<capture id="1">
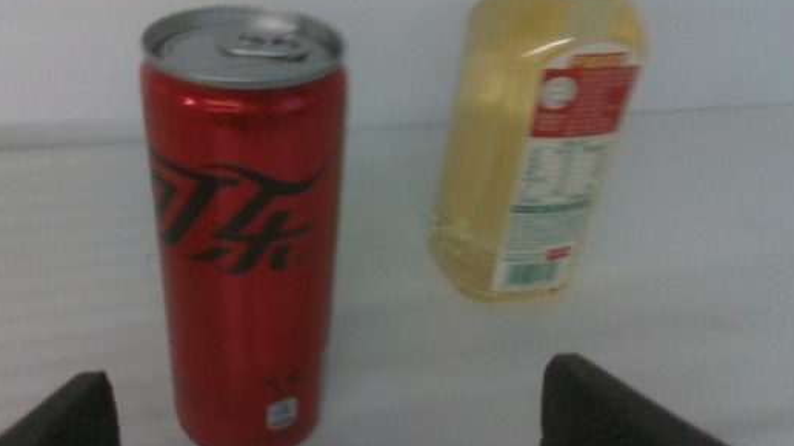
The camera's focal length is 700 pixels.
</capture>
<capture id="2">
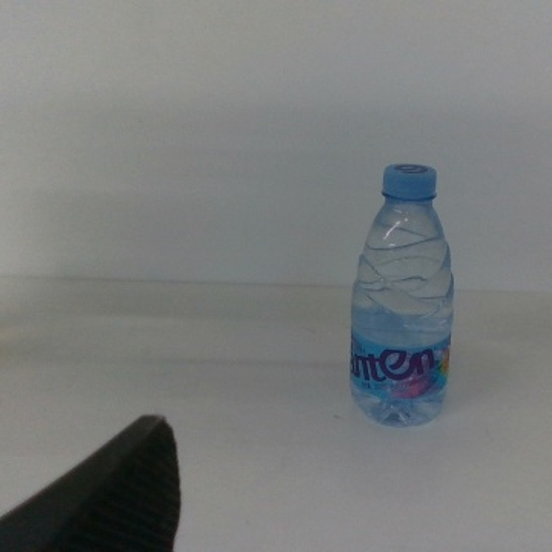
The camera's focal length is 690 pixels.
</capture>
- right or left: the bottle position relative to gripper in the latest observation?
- right
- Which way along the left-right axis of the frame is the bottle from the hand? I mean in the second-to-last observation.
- right
